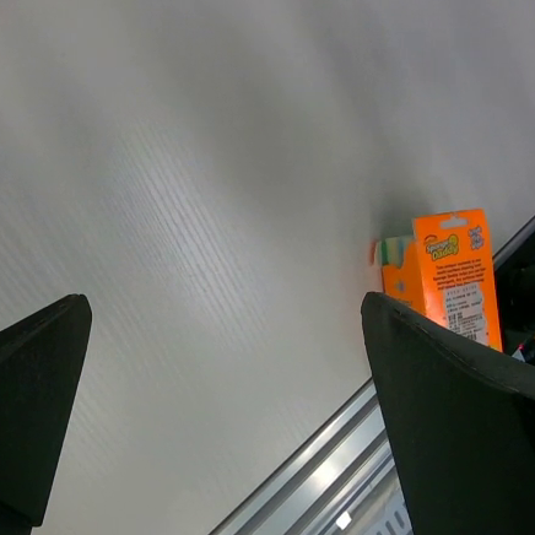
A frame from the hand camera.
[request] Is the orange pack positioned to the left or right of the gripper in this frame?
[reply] right
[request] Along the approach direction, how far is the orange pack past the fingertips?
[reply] 0.122 m
